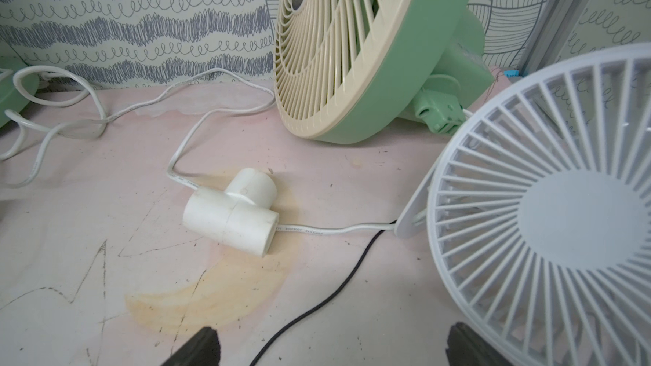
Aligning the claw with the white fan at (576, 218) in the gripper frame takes 10 cm to the right and 4 cm up.
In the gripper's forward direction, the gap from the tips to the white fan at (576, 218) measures 2 cm.
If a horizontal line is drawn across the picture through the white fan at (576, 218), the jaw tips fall below it.
